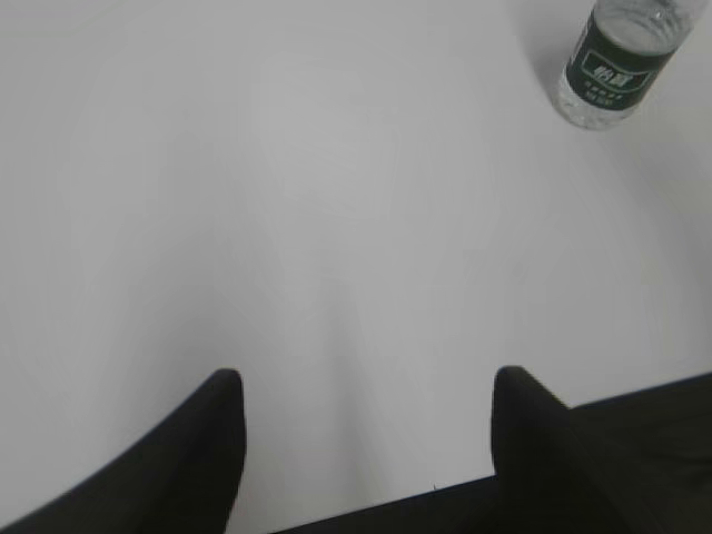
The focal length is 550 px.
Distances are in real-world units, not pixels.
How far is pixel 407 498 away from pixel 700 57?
403 millimetres

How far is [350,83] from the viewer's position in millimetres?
439

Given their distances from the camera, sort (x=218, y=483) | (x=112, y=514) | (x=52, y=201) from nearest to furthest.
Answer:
(x=112, y=514) < (x=218, y=483) < (x=52, y=201)

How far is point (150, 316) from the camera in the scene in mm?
360

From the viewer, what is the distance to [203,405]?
0.328 feet

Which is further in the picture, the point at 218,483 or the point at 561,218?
the point at 561,218

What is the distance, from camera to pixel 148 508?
0.073m

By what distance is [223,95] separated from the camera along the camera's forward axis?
1.437 feet

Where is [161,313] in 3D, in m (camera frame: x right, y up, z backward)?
(-0.128, -0.042, -0.361)

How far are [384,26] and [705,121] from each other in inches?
10.24

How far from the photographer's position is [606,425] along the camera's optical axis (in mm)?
324

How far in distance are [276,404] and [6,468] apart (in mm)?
161

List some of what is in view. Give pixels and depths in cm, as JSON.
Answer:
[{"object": "bottle", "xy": [614, 61], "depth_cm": 34.5}]

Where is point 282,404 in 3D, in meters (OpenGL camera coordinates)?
(-0.045, -0.095, -0.334)

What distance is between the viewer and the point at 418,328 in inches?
13.82

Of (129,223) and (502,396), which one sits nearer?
(502,396)

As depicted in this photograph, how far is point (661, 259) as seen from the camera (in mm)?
366

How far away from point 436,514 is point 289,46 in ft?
1.198
